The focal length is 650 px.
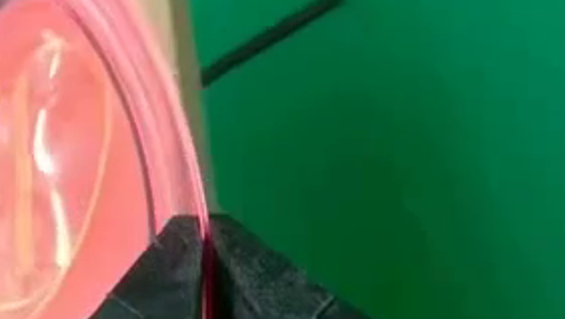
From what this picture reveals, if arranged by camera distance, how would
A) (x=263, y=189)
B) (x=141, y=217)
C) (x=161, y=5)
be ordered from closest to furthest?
1. (x=141, y=217)
2. (x=161, y=5)
3. (x=263, y=189)

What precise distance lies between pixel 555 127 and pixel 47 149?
9.18 inches

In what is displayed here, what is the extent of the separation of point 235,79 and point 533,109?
182 mm

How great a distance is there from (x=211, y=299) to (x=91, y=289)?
2.10 inches

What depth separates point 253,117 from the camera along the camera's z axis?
0.408 meters

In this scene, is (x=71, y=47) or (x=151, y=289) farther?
(x=71, y=47)

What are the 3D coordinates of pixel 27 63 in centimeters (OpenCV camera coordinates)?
(-5.7, -2.2, 13.8)

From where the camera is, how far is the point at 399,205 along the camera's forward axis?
337mm

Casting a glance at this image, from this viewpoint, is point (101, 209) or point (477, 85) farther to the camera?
point (477, 85)

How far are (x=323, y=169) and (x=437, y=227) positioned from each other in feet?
0.236

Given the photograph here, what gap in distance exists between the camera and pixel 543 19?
0.314 metres

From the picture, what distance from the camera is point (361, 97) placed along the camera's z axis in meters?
0.363

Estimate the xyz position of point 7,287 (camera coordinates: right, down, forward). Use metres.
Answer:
(-0.062, 0.029, 0.139)

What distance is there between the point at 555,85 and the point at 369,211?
4.00 inches

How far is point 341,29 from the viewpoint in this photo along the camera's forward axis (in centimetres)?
38.1

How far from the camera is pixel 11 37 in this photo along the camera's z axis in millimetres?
138

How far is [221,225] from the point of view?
0.319 ft

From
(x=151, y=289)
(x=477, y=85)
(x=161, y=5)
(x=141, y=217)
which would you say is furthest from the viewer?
(x=477, y=85)

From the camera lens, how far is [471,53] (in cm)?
33.1

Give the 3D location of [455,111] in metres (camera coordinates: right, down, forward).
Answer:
(0.080, -0.023, 0.330)

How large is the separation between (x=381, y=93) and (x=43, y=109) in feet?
0.796

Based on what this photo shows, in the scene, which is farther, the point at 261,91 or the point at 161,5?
the point at 261,91

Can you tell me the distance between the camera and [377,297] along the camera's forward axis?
333 millimetres
